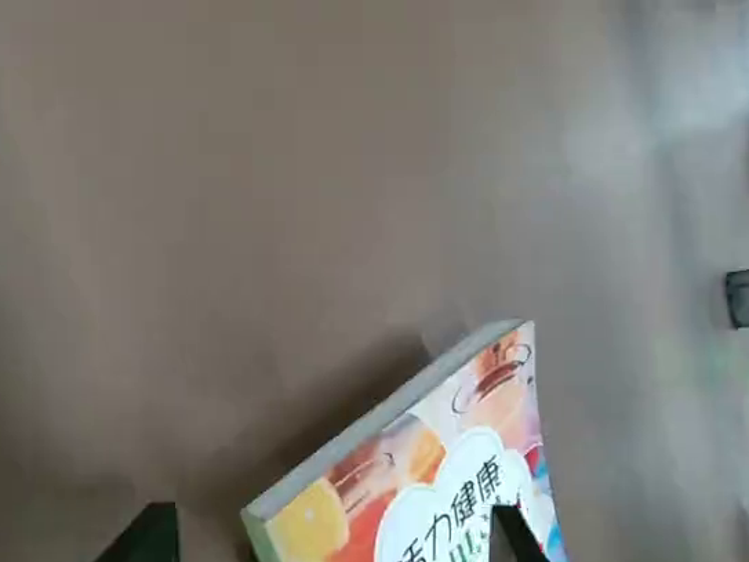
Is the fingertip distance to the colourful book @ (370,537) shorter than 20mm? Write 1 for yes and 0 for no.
0
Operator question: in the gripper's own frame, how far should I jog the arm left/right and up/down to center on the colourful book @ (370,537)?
9mm right, 32mm down
